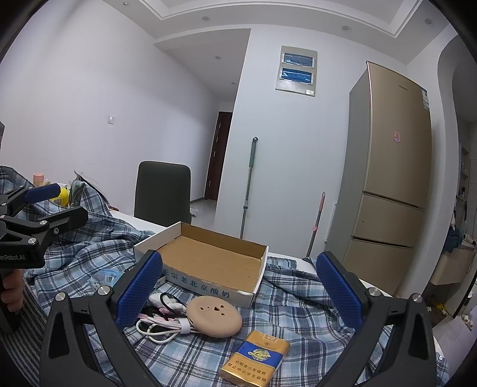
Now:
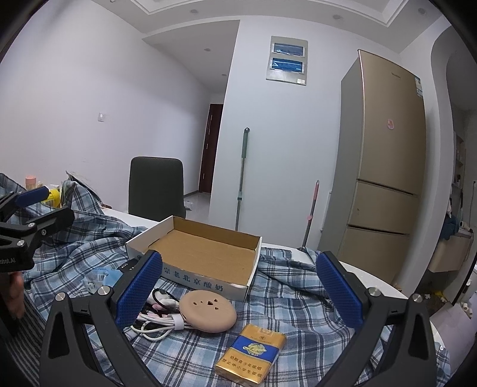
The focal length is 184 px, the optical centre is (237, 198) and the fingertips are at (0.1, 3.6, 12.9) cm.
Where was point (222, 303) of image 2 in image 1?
[228, 309]
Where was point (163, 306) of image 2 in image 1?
[171, 310]
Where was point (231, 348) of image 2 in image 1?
[236, 353]
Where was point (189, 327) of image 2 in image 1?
[195, 331]
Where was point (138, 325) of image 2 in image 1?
[144, 327]
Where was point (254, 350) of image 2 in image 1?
[259, 355]
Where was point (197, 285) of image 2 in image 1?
[204, 290]
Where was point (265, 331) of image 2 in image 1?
[270, 337]
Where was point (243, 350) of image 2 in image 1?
[248, 355]
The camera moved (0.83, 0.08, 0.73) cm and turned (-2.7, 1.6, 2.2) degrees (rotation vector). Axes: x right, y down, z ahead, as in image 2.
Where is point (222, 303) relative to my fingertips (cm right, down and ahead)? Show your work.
In image 1: (228, 309)
Lens distortion: too large to triangulate
Estimated depth ≈ 23.6 cm
Right of the camera ≈ -2.2 cm
Down from the camera ≈ 15.3 cm
From the fingertips = (right, down, depth) − fingertips = (-2.2, 15.3, 23.6) − (0.1, 3.6, 12.9) = (-2.3, 11.7, 10.7) cm
Between the fingers? no
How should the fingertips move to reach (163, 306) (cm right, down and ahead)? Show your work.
In image 1: (171, 310)
Lens distortion: too large to triangulate
Estimated depth ≈ 19.3 cm
Right of the camera ≈ -9.5 cm
Down from the camera ≈ 13.9 cm
From the fingertips = (right, down, depth) − fingertips = (-9.5, 13.9, 19.3) − (0.1, 3.6, 12.9) = (-9.6, 10.3, 6.4) cm
Between the fingers? no
